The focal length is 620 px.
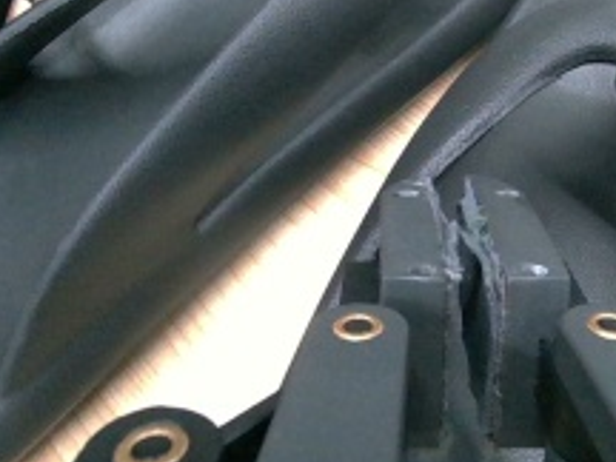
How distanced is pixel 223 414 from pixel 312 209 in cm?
6.0

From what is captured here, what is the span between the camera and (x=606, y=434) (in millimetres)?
56

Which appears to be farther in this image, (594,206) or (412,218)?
(594,206)

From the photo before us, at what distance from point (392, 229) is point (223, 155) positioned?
2.83 inches

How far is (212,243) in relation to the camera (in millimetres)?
165

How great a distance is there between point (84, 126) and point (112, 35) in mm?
32

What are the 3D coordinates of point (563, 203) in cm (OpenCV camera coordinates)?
(6.1, -0.6, 14.2)

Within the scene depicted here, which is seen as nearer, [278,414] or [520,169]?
[278,414]

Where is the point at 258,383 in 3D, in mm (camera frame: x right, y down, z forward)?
(-12, 39, 167)

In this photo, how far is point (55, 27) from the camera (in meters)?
0.183

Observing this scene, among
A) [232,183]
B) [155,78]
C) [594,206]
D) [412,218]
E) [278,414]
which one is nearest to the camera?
[278,414]

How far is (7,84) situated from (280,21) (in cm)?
10.0

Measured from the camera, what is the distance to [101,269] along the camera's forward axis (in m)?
0.151

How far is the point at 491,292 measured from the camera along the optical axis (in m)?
0.078

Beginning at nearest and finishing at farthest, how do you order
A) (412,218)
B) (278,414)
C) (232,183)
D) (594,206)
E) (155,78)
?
1. (278,414)
2. (412,218)
3. (594,206)
4. (232,183)
5. (155,78)

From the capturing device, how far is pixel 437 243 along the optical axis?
0.083 metres

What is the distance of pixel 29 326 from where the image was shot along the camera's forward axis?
15.1cm

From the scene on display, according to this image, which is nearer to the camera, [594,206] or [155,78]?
[594,206]

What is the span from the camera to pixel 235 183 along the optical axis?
0.160m

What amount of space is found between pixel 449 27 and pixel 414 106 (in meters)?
0.026

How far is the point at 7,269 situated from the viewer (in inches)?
6.80

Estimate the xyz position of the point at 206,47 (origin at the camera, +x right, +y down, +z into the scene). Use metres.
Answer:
(-0.029, -0.055, 0.187)

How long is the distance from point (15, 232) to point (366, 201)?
94 mm
